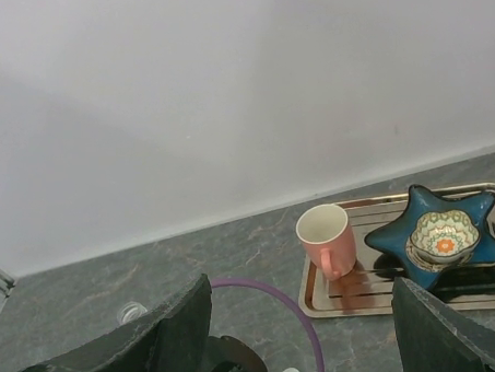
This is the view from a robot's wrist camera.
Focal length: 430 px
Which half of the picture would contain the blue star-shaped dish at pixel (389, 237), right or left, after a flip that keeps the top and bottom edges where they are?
Left

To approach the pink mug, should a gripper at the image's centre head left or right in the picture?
Right

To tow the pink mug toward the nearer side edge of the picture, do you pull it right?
Yes

